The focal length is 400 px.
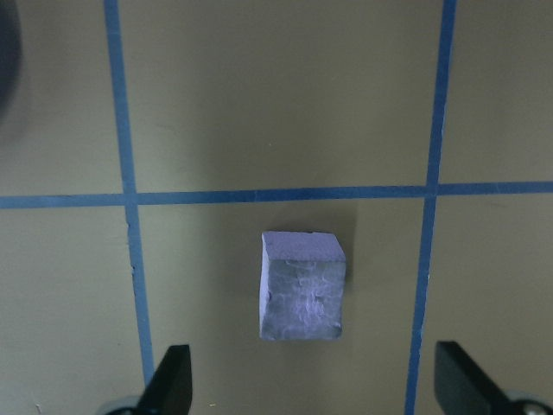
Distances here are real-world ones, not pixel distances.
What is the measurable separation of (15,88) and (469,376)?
1.087 feet

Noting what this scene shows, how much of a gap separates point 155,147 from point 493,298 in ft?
1.04

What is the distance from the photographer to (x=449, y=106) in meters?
0.31

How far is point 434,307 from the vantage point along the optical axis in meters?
0.35

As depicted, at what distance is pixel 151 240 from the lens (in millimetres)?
325

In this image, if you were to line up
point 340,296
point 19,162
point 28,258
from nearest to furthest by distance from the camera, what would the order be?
point 340,296, point 19,162, point 28,258

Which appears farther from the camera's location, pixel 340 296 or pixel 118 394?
pixel 118 394

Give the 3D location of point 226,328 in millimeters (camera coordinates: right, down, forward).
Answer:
(-48, 108, 350)

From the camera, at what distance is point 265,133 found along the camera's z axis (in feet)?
1.01

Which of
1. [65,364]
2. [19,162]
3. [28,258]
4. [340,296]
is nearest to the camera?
[340,296]

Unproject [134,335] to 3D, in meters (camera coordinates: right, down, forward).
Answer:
(-0.128, 0.114, 0.347)

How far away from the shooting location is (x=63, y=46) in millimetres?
283

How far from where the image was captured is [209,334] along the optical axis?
0.35 meters

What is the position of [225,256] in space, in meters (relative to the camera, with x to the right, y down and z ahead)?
(-0.047, 0.043, 0.332)

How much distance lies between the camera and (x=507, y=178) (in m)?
0.33

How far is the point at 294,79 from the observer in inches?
11.72

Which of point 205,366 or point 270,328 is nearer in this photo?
point 270,328

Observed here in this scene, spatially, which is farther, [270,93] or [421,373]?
[421,373]

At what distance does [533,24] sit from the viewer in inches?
11.67

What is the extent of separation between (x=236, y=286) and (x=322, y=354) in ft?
0.34

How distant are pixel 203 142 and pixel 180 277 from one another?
0.379 ft

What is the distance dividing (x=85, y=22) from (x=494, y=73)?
11.94 inches

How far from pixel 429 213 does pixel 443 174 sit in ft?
0.11
